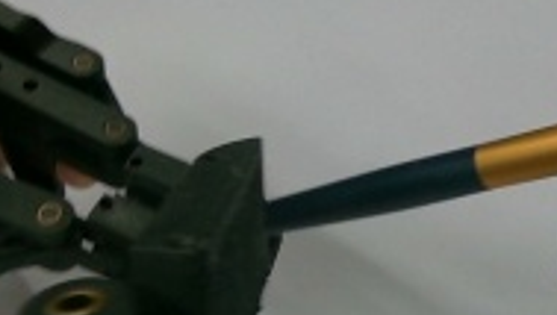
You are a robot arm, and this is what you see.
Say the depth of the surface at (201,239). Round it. Approximately 3 inches.
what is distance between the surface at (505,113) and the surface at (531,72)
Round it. Approximately 1 inch.
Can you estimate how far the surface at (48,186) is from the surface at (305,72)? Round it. Approximately 6 inches.
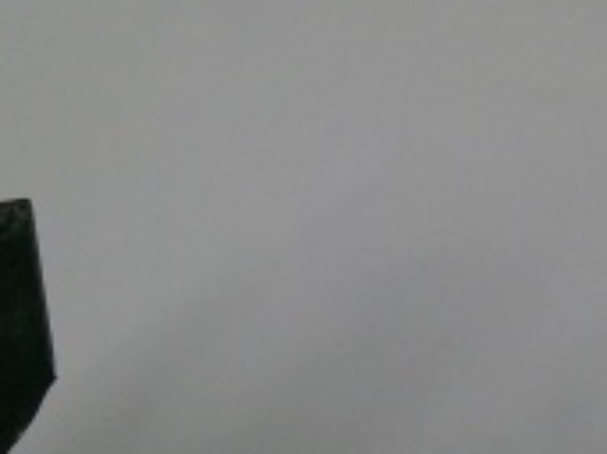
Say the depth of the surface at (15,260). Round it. Approximately 3 inches.
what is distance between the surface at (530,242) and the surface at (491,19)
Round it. Approximately 4 inches.
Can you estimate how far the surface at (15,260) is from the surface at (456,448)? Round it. Approximately 4 inches.
